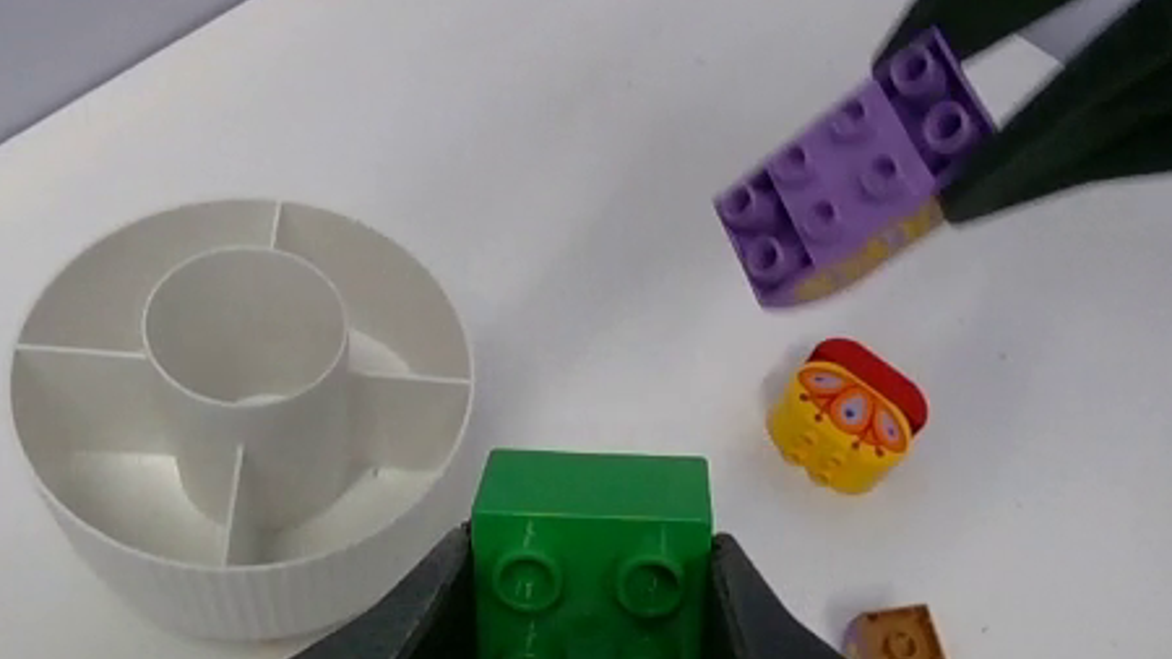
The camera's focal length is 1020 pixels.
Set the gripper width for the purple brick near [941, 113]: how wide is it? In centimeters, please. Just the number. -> 1.5
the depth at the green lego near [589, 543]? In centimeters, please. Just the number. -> 13.2
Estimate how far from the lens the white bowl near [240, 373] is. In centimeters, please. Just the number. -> 36.7
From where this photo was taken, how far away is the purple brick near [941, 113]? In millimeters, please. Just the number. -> 217
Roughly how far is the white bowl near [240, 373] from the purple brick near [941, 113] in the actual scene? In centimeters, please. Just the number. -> 26.1
